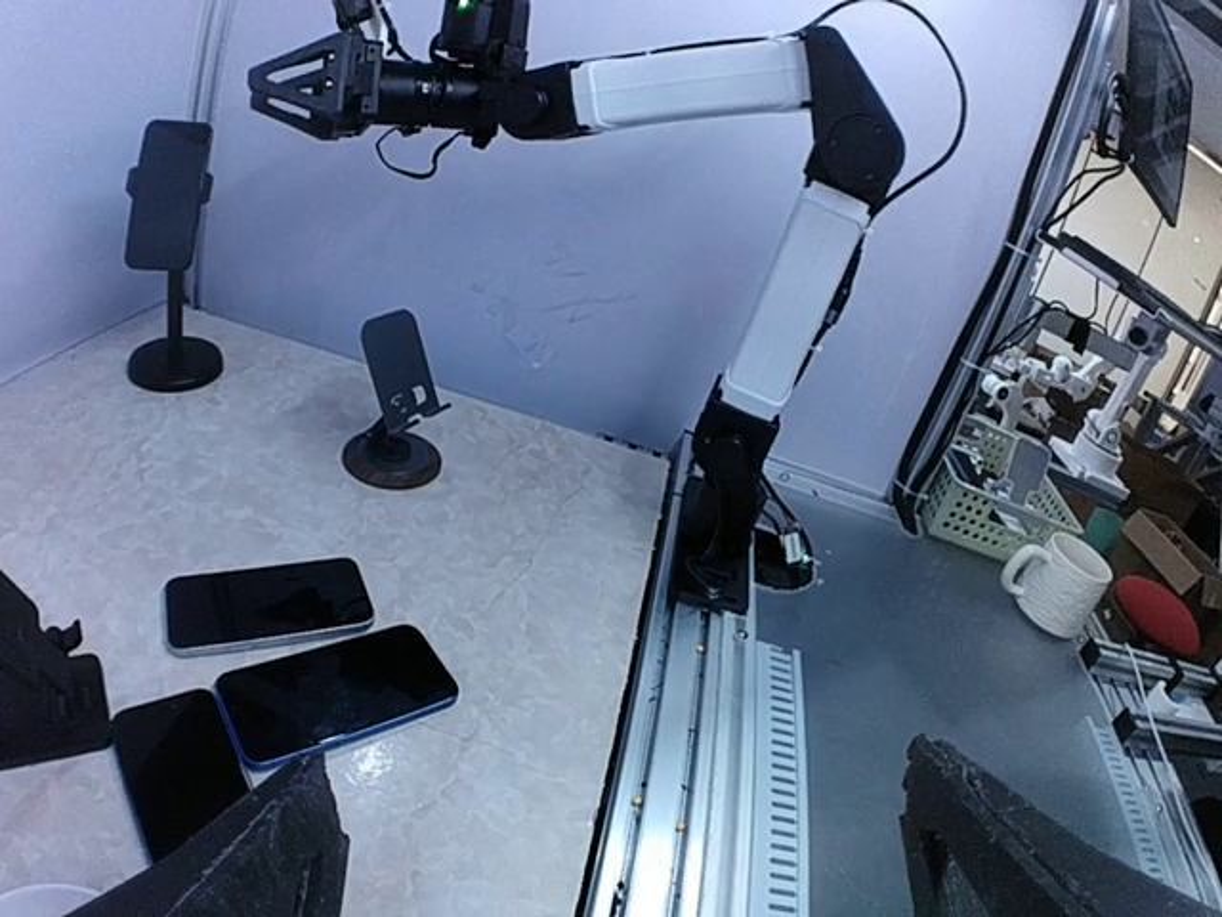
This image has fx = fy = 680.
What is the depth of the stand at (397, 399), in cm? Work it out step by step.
Actual size ~ 15.4 cm
Endpoints: (389, 487), (407, 312)
Size in pixels = sqrt((407 - 389)**2 + (487 - 312)**2) = 176 px
Depth = focal length * actual size / size in pixels = 680 * 15.4 / 176 = 59.5 cm
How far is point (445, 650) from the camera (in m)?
0.438
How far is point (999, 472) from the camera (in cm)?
85.6
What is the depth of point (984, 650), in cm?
58.6
